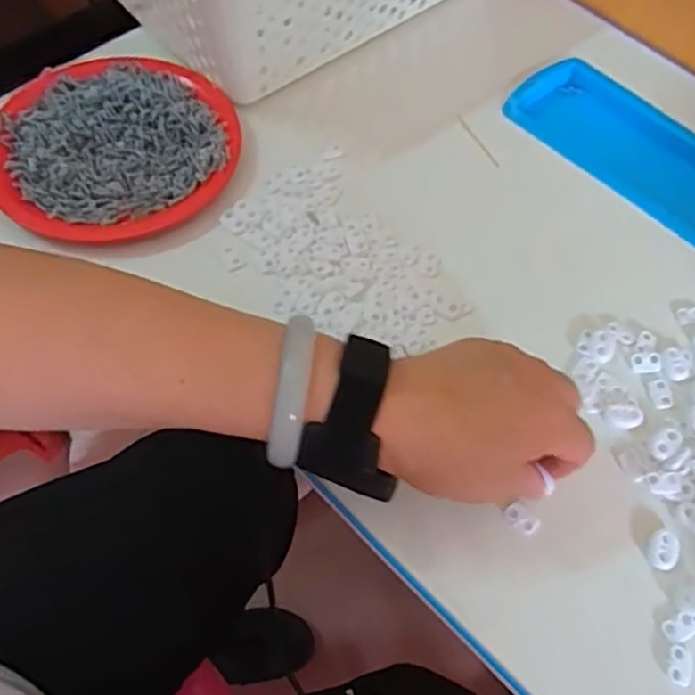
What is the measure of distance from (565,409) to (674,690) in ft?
0.487

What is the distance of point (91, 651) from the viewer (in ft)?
1.603

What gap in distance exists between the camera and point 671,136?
511mm

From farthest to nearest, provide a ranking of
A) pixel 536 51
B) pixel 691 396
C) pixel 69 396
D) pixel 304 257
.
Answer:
pixel 536 51
pixel 304 257
pixel 691 396
pixel 69 396

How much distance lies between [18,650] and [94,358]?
0.971 feet

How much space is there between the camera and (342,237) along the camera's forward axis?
454 mm

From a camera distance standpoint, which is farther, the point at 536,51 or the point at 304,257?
the point at 536,51

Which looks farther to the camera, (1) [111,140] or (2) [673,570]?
(1) [111,140]

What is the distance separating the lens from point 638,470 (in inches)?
14.39

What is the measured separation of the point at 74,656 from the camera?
0.483m

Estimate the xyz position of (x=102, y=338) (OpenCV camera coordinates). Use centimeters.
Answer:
(-10.2, -0.2, 29.0)

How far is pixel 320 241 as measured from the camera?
1.484 feet

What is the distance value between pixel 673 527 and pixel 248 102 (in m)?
0.405

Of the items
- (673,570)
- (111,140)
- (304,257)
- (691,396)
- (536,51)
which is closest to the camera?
(673,570)

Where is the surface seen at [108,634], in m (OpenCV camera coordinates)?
(-0.178, 0.216, 0.496)

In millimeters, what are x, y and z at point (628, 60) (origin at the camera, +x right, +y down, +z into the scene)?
(221, -222, 543)

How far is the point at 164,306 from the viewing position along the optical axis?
297 millimetres

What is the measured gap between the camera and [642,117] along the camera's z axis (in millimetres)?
520

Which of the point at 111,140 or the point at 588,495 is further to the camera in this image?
the point at 111,140

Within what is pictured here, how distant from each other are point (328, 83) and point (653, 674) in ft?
1.490

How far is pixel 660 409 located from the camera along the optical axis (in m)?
0.387

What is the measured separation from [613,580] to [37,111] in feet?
1.570

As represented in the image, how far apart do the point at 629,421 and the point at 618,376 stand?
0.031 m
